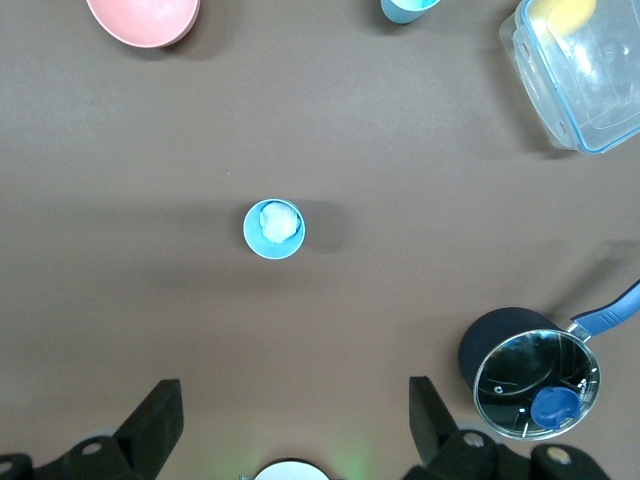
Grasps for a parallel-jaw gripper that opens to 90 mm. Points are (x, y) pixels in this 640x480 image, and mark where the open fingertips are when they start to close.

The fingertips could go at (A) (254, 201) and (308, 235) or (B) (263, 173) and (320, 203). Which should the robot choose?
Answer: A

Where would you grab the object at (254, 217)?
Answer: [[241, 227], [299, 251]]

